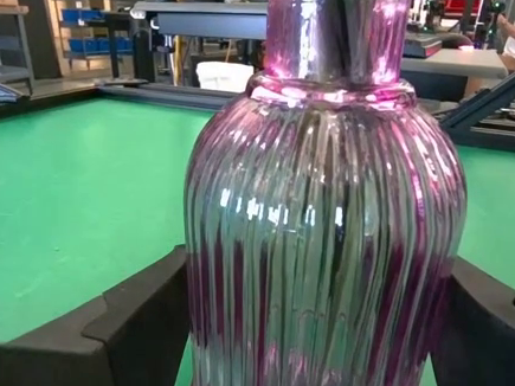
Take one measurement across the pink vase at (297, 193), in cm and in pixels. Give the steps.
Physical size ≈ 6.1 cm
Opposite edges: (185, 193), (465, 193)
Apparent size = 465 - 185 = 280 px
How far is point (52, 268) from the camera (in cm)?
19.4
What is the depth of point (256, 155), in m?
0.08
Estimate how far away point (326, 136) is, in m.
0.07
